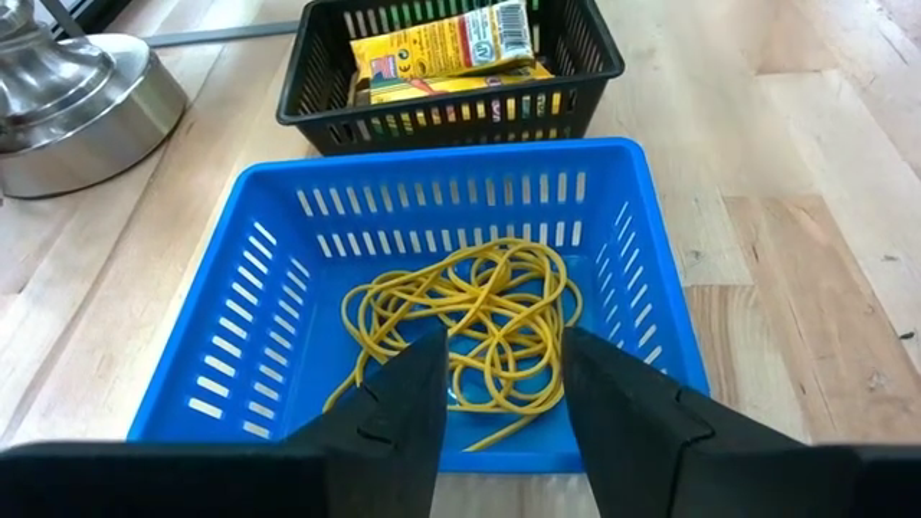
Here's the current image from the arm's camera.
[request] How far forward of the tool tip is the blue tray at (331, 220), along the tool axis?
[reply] Approximately 9.6 centimetres.
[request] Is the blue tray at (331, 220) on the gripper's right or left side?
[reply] Left for the blue tray at (331, 220).
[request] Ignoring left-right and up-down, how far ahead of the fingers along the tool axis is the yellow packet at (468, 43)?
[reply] Something like 15.9 centimetres.
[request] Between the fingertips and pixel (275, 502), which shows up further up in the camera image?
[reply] In the camera image, the fingertips appear further up.
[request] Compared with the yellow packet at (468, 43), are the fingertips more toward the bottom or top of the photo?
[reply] The fingertips are closer to the bottom edge than the yellow packet at (468, 43).
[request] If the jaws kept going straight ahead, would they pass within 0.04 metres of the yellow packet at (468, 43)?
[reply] No
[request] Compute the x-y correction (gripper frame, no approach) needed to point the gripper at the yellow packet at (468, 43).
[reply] It's 0.9 centimetres left and 7.9 centimetres up.
